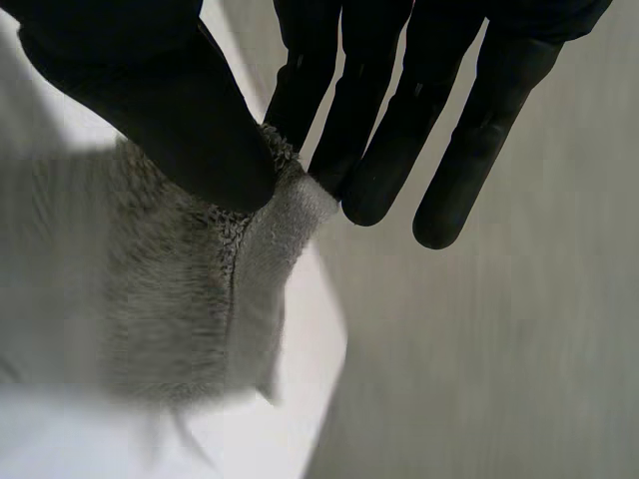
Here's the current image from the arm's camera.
How far is the spot at pixel x=482, y=446 from me, looking through this camera? Tell me briefly. -> It's about 64.9 cm away.
What is the distance between the camera and the spot at pixel x=491, y=261? Tell me briefly. -> 58.5 cm, roughly.
If you measured straight from the spot at pixel x=637, y=153 to the spot at pixel x=425, y=344 with a ruler, what would you get? Tell me briefly. -> Around 39.6 cm.
How far is the spot at pixel x=637, y=153 from me, looking through this camera? Tell me briefly. -> About 50.8 cm.
Looking at this photo, what's the depth of the spot at pixel x=425, y=344? Tell me briefly. -> 63.9 cm, roughly.
What distance separates the spot at pixel x=511, y=135 from the camera? Tell me briefly. -> Estimated at 54.2 cm.
Under 60 cm from the camera, the spot at pixel x=216, y=430? (yes/no) -> yes
Guess how far the spot at pixel x=514, y=303 is from the lens. Tell me briefly. -> 58.9 cm, roughly.
